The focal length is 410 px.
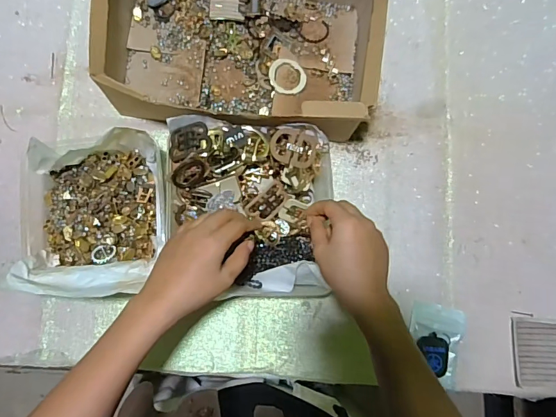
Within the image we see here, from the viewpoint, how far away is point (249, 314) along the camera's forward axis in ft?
1.720

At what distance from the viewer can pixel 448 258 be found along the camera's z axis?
0.552 m

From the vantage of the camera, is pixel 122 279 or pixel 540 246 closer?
pixel 122 279

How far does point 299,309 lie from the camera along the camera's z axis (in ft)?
1.740

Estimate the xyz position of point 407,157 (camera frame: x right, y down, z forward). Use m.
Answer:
(0.173, -0.069, 0.563)

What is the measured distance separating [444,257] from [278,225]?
0.740 ft

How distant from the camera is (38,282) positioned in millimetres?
424

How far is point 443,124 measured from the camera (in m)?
0.574

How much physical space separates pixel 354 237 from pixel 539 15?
1.517 feet

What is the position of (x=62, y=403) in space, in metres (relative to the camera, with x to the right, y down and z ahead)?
(-0.175, 0.158, 0.321)

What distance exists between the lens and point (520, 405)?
100.0 centimetres

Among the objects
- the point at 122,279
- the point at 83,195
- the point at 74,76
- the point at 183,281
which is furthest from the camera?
the point at 74,76

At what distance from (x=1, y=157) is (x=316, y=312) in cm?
46.6

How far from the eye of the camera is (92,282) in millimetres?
432

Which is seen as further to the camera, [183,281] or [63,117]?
[63,117]

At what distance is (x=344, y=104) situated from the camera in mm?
456

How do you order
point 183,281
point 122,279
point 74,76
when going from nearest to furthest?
point 183,281
point 122,279
point 74,76

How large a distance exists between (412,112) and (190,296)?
0.396 m

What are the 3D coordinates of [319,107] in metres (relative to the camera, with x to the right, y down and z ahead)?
(0.045, -0.111, 0.455)

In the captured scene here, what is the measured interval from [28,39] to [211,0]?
260 millimetres

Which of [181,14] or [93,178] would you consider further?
[181,14]

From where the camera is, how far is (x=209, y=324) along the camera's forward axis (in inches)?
20.49

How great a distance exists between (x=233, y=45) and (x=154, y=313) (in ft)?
1.240
